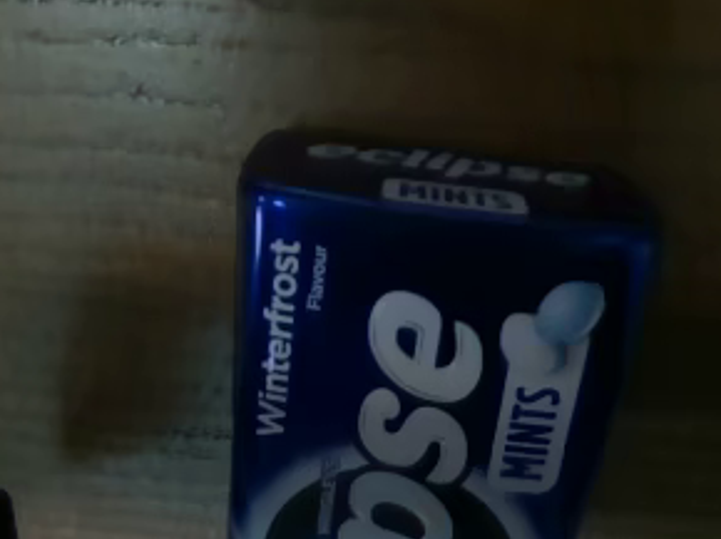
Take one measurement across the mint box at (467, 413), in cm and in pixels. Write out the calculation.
Real size ≈ 3.6 cm
Opposite edges: (235, 404), (608, 420)
Size in pixels = √((608 - 235)² + (420 - 404)²) = 373 px
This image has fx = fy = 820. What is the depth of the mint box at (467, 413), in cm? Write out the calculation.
Distance = focal length × real size / size in pixels = 820 × 3.6 / 373 = 7.9 cm
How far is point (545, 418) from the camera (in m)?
0.08
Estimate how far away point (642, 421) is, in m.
0.10
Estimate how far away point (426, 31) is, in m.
0.09
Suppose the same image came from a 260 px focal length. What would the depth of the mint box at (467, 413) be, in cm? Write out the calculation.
Distance = focal length × real size / size in pixels = 260 × 3.6 / 373 = 2.5 cm
